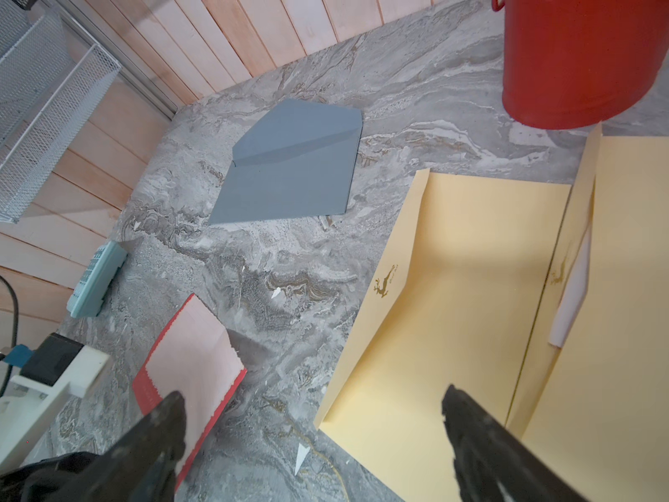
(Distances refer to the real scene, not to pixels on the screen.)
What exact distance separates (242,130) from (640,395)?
0.52 meters

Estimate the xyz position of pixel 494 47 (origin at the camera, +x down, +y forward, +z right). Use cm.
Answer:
(-19.5, 29.4, 16.2)

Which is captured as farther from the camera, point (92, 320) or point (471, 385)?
point (92, 320)

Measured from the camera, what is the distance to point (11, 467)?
6.52 inches

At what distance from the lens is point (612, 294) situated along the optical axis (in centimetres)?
17.5

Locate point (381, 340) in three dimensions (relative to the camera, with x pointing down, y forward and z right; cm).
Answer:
(6.5, 22.2, 3.6)

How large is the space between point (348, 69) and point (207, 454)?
462 millimetres

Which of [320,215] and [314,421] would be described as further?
[320,215]

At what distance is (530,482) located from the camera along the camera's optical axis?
62 millimetres

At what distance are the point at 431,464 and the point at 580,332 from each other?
4.55 inches

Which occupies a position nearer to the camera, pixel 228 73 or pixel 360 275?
pixel 360 275

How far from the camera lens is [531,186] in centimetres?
22.0

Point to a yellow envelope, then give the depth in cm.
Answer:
[445, 283], 21.9 cm

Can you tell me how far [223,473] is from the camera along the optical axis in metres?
0.24

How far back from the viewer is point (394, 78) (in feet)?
1.13

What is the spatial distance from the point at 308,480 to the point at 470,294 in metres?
0.17

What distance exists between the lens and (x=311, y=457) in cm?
21.1

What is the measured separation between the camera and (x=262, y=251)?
328 mm

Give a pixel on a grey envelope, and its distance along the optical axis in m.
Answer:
[294,174], 0.358 m
